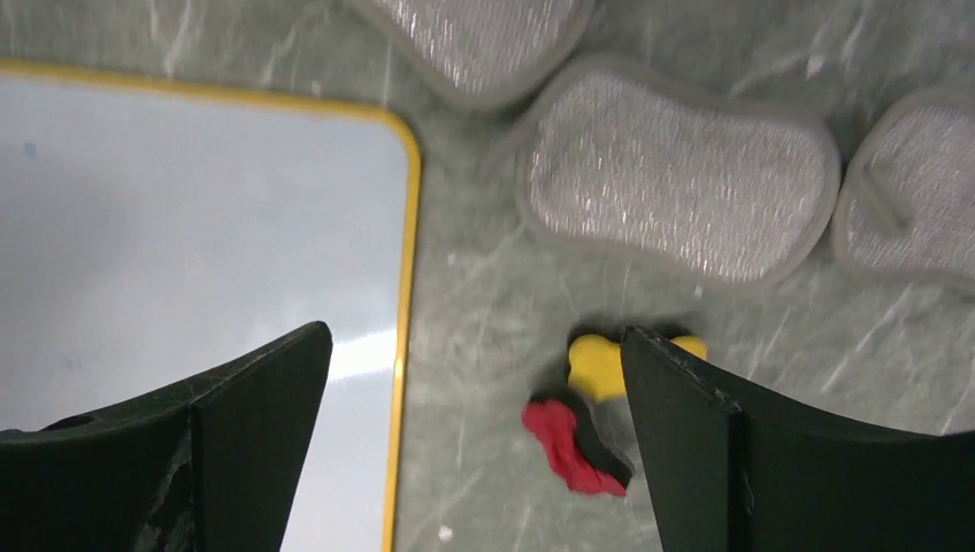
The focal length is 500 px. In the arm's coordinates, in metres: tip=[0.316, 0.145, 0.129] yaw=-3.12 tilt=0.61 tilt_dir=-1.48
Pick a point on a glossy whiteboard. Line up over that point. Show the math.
Glossy whiteboard: at (208, 207)
Spot straight below the gripper: (498, 250)
Error right in the picture ≈ -0.153 m
Error up in the picture ≈ 0.023 m
Picture right, in the arm's axes = (cos(yaw), sin(yaw)) = (cos(-3.12), sin(-3.12)) = (-1.000, -0.022)
Picture up, in the arm's axes = (-sin(yaw), cos(yaw)) = (0.022, -1.000)
Move = error right * picture right + error up * picture up = -0.153 * (-1.000, -0.022) + 0.023 * (0.022, -1.000) = (0.154, -0.020) m
Goal = tip + move = (0.316, 0.145) + (0.154, -0.020) = (0.470, 0.125) m
Length of the move = sqrt(0.154^2 + (-0.020)^2) = 0.155 m
Lined up already (within 0.02 m)? 0.155 >= 0.02, so no
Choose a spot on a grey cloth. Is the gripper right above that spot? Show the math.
Grey cloth: at (905, 206)
Spot straight below the gripper: (498, 250)
Error right in the picture ≈ 0.195 m
Error up in the picture ≈ 0.026 m
Picture right, in the arm's axes = (cos(yaw), sin(yaw)) = (cos(-3.12), sin(-3.12)) = (-1.000, -0.022)
Picture up, in the arm's axes = (-sin(yaw), cos(yaw)) = (0.022, -1.000)
Move = error right * picture right + error up * picture up = 0.195 * (-1.000, -0.022) + 0.026 * (0.022, -1.000) = (-0.194, -0.030) m
Goal = tip + move = (0.316, 0.145) + (-0.194, -0.030) = (0.122, 0.115) m
Length of the move = sqrt((-0.194)^2 + (-0.030)^2) = 0.196 m
Lined up (within 0.02 m)? 0.196 >= 0.02, so no
